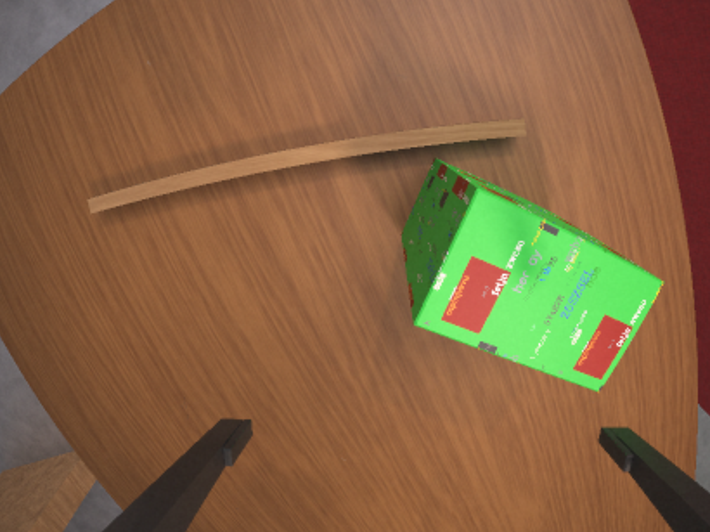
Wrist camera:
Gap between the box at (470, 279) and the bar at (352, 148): 1 cm
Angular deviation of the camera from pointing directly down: 18°
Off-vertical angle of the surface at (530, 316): 90°
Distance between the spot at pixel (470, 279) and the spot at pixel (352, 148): 13 cm
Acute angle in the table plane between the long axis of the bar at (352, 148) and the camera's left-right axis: 10°
